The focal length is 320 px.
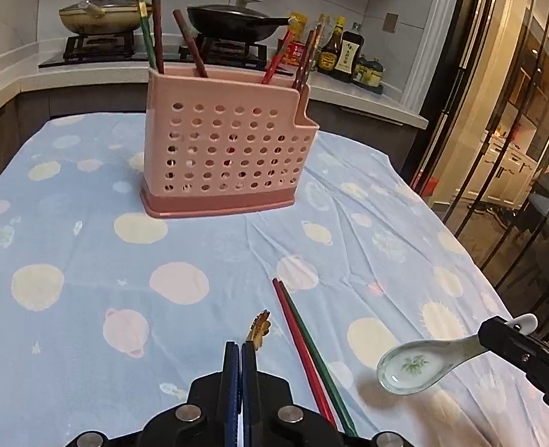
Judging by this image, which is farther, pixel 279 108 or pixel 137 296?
pixel 279 108

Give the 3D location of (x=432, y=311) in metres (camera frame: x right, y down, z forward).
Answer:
(0.177, 0.090, 0.313)

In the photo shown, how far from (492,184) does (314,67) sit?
2.88m

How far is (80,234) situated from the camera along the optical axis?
26.2cm

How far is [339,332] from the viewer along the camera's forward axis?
25.7 cm

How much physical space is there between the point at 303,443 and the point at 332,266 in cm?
26.5

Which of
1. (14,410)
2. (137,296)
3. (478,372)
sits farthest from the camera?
(478,372)

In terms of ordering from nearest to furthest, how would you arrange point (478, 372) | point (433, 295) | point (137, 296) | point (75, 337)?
point (75, 337) → point (137, 296) → point (478, 372) → point (433, 295)

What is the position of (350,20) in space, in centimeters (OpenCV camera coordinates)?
(39.9, -101.4, 132.3)

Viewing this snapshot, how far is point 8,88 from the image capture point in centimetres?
48.9

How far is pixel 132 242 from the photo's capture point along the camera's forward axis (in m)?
0.27

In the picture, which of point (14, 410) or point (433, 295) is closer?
point (14, 410)

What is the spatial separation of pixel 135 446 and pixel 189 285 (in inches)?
7.82

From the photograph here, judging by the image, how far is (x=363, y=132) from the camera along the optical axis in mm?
1046

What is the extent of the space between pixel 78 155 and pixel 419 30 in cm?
129.2

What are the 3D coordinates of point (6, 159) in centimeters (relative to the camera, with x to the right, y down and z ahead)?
(-62.7, -18.3, 55.5)

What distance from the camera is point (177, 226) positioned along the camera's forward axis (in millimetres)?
310

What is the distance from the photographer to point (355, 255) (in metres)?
0.35

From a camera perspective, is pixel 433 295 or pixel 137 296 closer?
pixel 137 296

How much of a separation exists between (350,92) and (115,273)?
987 millimetres

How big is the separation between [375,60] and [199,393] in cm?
140.2

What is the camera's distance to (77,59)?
0.69m

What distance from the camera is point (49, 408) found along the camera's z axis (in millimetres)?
136
